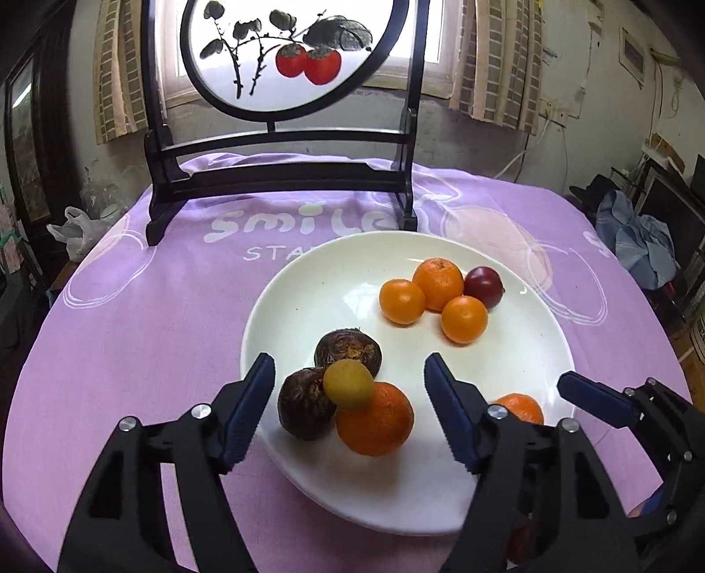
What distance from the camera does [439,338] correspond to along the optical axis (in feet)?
0.690

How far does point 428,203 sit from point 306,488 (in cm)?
36.9

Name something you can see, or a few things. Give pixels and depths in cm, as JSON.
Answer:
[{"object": "red plum", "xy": [485, 286], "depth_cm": 21.2}, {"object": "small yellow fruit", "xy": [348, 383], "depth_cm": 12.8}, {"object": "purple cloth", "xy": [132, 330], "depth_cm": 19.3}, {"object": "white plate", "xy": [317, 282], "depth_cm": 23.3}, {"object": "dark-framed screen", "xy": [282, 132], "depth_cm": 28.2}]

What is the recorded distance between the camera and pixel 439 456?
14.3cm

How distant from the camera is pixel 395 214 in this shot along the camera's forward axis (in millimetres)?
338

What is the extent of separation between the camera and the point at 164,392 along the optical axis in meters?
0.162

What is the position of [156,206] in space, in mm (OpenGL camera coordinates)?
(-265, 116, -292)

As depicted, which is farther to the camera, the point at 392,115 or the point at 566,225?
the point at 392,115

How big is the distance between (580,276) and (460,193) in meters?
0.229

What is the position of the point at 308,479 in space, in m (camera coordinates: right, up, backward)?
(-0.021, -0.096, -0.112)

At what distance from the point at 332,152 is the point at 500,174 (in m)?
0.653

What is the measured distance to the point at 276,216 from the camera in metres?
0.323

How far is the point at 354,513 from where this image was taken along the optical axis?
9.8cm

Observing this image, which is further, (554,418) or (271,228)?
(271,228)

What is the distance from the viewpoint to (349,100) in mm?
747

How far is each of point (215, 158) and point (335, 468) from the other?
0.528 m

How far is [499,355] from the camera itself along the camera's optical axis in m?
0.199
